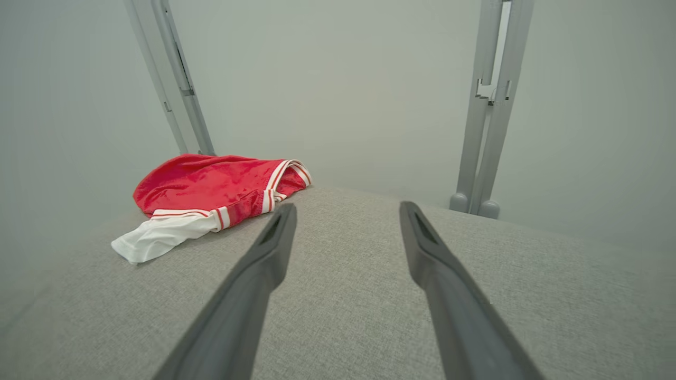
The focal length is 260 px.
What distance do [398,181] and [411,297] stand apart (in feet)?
1.665

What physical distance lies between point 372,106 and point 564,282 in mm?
533

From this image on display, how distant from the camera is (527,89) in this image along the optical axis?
47.6cm

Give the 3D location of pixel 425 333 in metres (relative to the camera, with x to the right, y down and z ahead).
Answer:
(0.069, 0.114, 0.202)

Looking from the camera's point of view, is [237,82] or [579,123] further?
[237,82]

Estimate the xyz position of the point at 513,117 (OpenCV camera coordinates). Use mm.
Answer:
(348, -140, 508)

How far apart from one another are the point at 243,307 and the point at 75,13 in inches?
43.61

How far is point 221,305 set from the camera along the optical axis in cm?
6.2

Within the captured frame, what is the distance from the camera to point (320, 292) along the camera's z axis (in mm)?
246

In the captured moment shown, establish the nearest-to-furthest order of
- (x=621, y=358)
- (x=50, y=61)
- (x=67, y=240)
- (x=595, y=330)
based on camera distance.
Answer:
(x=621, y=358)
(x=595, y=330)
(x=50, y=61)
(x=67, y=240)

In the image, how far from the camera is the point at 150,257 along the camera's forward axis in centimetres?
30.9

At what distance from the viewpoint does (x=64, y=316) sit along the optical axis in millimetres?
256

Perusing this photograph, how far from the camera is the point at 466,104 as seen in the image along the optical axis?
21.59 inches

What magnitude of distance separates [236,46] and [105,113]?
1.559ft

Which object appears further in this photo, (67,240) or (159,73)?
(159,73)

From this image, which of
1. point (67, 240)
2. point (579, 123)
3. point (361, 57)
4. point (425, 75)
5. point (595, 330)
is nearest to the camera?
point (595, 330)

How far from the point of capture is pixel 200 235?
0.339 metres

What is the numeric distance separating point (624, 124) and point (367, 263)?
0.516 metres

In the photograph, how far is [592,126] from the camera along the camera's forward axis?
44.6cm

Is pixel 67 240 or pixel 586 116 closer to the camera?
pixel 586 116

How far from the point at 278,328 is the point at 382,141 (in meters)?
0.555

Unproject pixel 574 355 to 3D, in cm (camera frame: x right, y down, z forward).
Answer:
(16.9, 11.9, 17.6)

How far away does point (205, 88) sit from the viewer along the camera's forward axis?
97.0 cm
